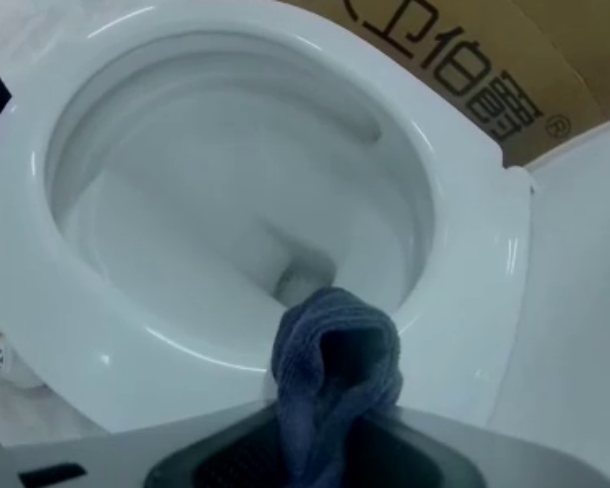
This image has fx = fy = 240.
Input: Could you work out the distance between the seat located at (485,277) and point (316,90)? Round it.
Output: 10 inches
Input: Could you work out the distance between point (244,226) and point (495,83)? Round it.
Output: 15 inches
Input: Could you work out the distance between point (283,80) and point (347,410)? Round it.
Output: 12 inches
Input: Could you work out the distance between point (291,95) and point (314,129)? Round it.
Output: 2 inches
